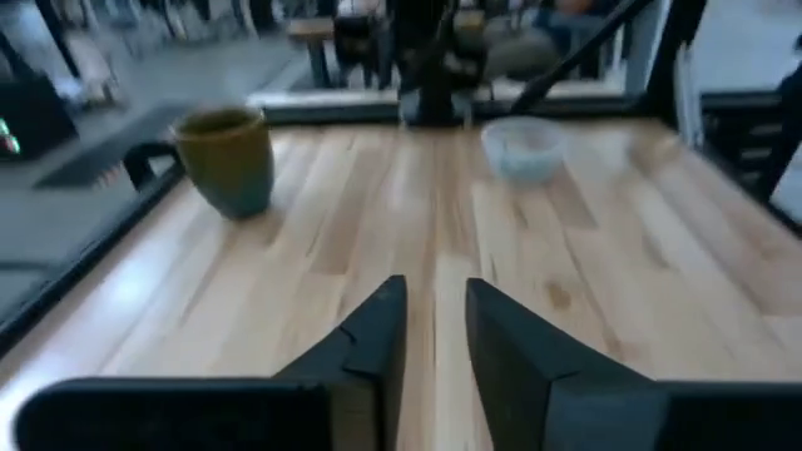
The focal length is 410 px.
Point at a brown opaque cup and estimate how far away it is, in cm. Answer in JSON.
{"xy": [213, 139], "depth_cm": 42.2}
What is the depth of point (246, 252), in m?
0.444
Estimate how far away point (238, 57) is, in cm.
471.0
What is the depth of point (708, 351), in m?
0.309
